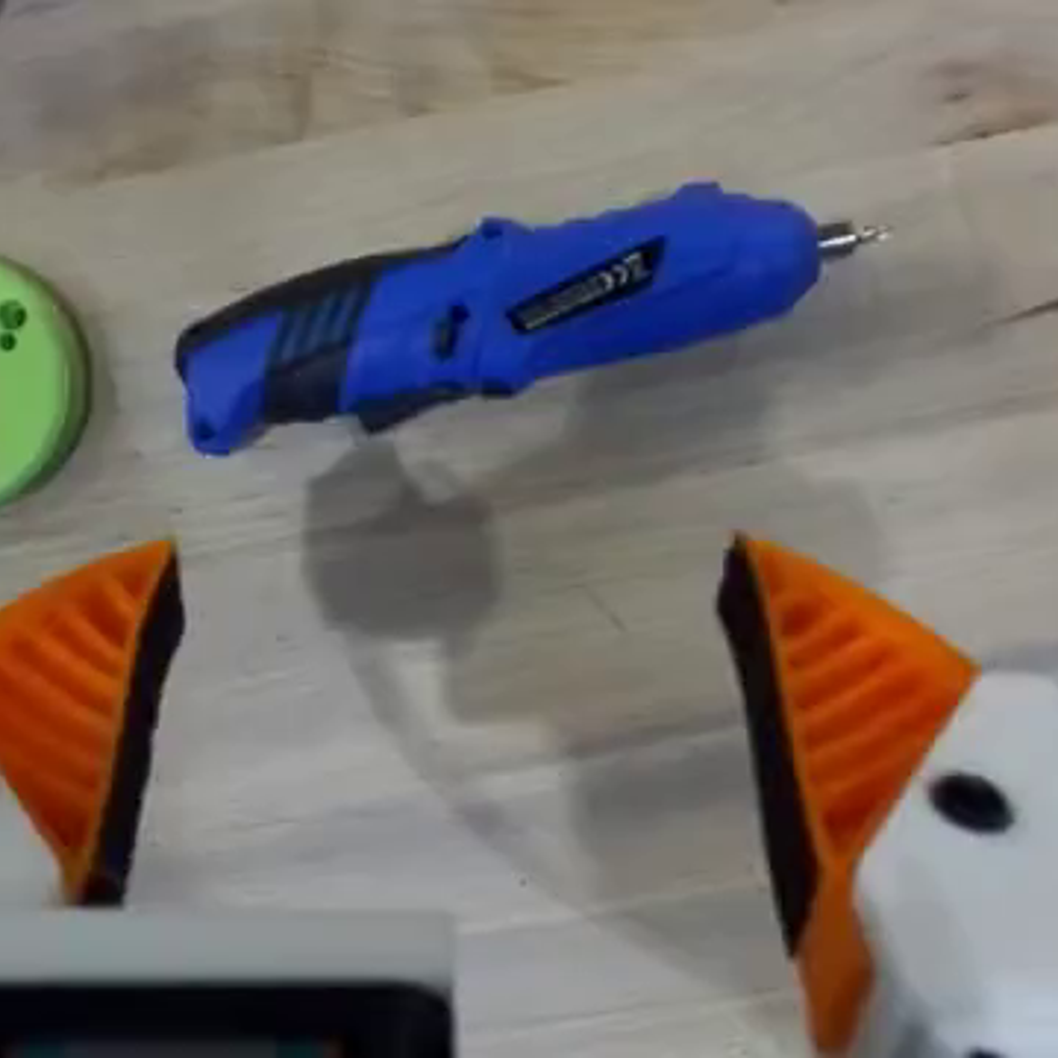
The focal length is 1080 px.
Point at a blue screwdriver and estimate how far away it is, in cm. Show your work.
Pixel: (401, 333)
Endpoints: (188, 397), (810, 219)
Size in pixels = √((810 − 188)² + (397 − 219)²) = 647 px
Actual size ≈ 19.8 cm
Distance from the camera = focal length × actual size / size in pixels = 1080 × 19.8 / 647 = 33.1 cm
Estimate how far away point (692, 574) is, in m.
0.369
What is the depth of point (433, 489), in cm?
37.1
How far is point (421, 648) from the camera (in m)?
0.376
